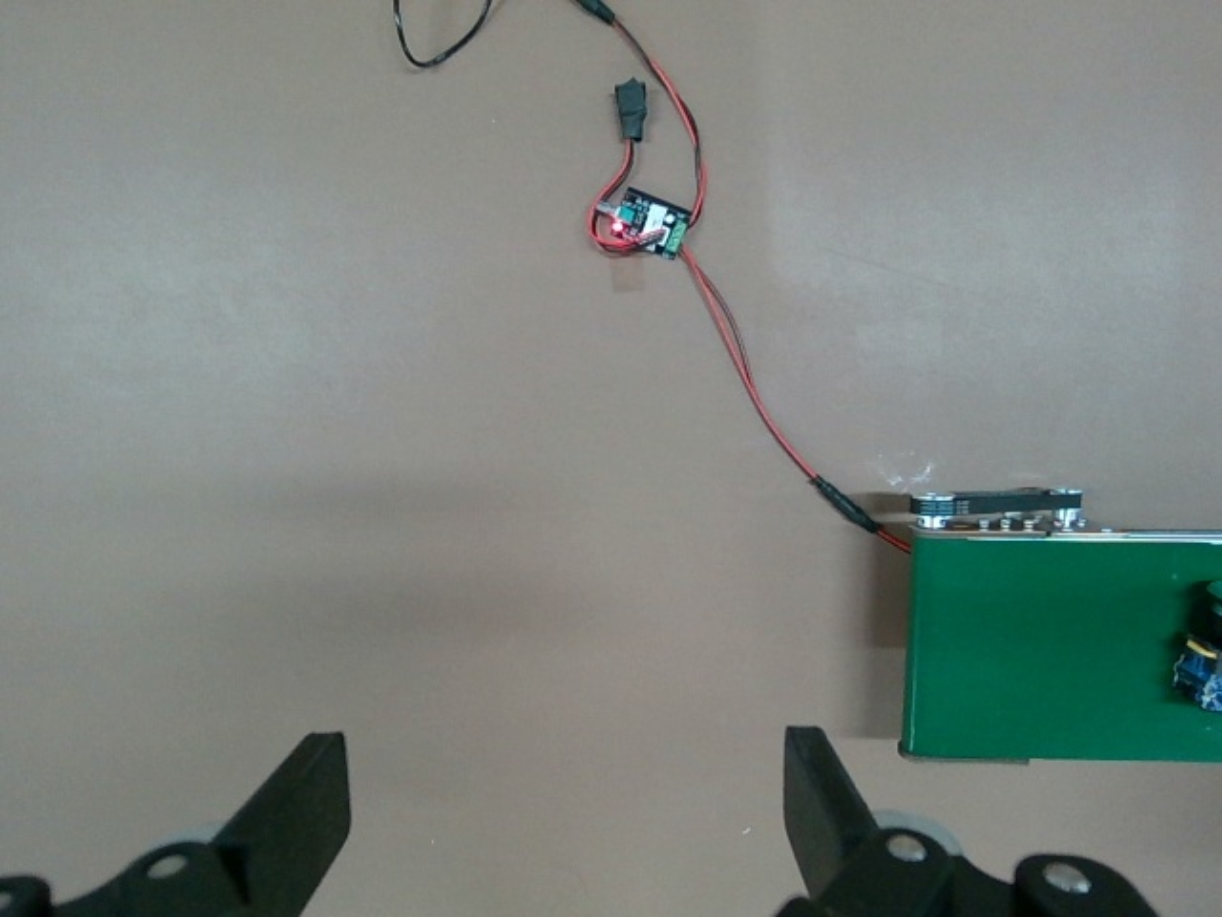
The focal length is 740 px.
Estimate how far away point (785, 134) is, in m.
0.513
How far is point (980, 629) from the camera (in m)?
0.478
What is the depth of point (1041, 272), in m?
0.516
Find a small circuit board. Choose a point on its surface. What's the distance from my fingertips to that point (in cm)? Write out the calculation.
Where the fingertips would meet: at (570, 746), depth ≈ 16.4 cm
Small circuit board: at (642, 218), depth ≈ 51.6 cm
Ahead = object depth − fingertip depth = 51.6 − 16.4 = 35.2 cm
Right of the fingertips ≈ 2.8 cm
Down from the fingertips ≈ -23.5 cm
Distance = √(ahead² + right² + down²) = √(35.2² + 2.8² + (-23.5)²) = 42.4 cm
